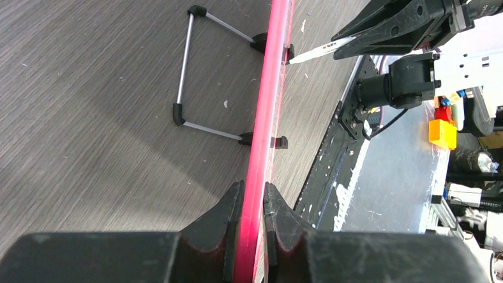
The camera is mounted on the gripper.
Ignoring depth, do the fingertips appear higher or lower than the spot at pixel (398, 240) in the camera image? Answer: higher
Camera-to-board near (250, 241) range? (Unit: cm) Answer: 8.4cm
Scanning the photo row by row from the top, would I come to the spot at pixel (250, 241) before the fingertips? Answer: no
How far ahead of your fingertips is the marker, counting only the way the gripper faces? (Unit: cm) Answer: 20.0cm
